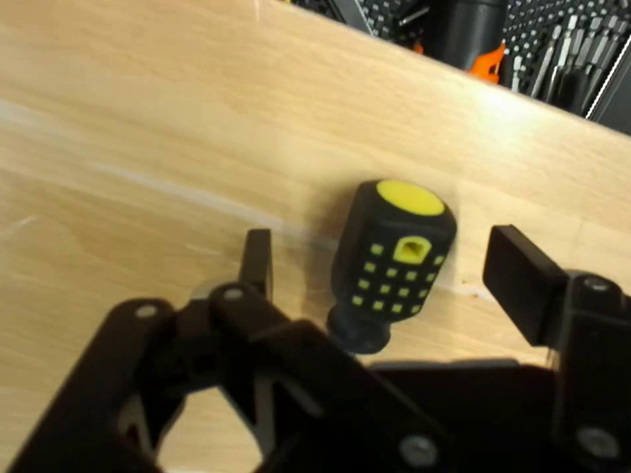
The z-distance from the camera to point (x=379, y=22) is 26 cm.
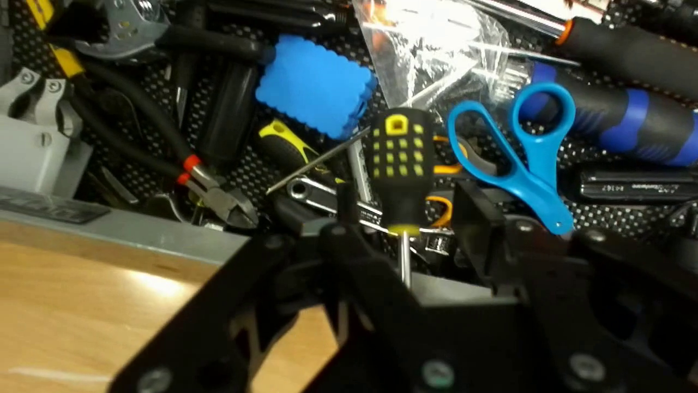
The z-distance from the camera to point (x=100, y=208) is 24 cm.
